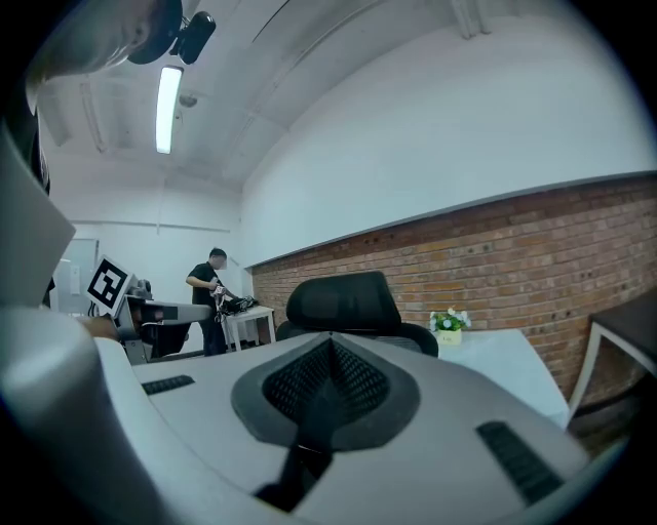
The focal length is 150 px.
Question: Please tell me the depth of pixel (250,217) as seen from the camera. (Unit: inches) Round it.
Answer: about 86 inches

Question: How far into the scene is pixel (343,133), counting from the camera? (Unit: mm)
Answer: about 1025 millimeters

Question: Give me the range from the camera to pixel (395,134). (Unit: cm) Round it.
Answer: about 76 centimeters

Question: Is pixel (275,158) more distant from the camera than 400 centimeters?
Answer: no

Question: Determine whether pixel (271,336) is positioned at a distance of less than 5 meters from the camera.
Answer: yes

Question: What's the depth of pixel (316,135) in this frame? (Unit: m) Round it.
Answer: about 1.23 meters

